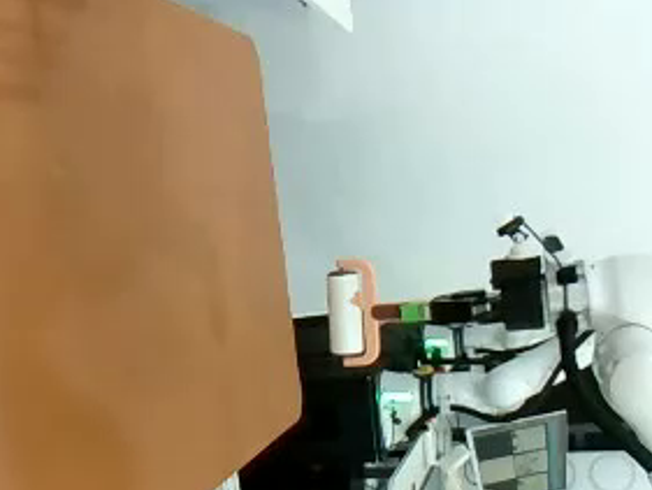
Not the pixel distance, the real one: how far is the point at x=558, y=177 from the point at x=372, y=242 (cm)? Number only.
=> 49.6
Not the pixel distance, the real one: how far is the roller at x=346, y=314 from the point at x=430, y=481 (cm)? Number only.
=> 176.4
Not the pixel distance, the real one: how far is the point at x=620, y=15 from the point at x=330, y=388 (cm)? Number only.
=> 124.5
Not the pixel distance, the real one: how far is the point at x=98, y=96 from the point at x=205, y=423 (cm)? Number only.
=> 39.1
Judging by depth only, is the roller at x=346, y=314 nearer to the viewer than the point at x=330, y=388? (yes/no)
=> Yes.
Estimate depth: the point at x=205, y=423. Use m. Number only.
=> 0.941
